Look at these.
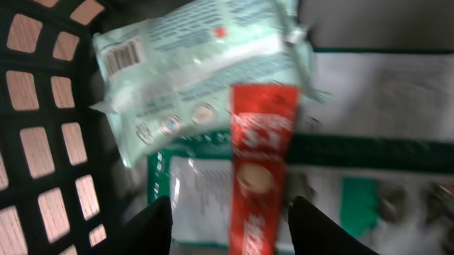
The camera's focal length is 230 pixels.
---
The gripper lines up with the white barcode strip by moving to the left.
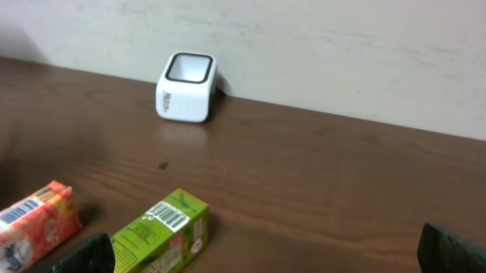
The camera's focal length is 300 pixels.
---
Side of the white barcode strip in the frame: left.
